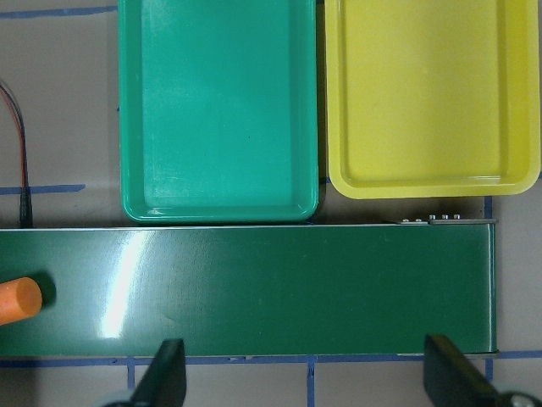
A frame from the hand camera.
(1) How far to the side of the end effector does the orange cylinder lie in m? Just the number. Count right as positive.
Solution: -0.296
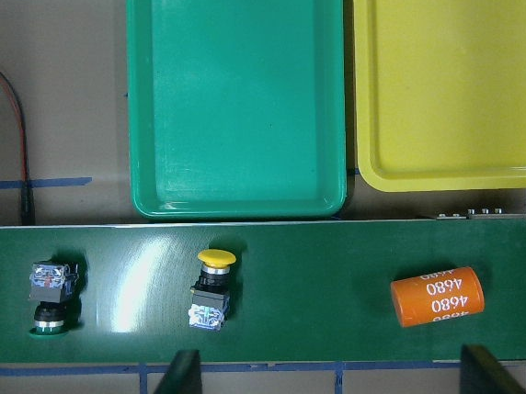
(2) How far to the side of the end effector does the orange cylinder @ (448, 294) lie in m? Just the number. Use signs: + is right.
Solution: 0.141
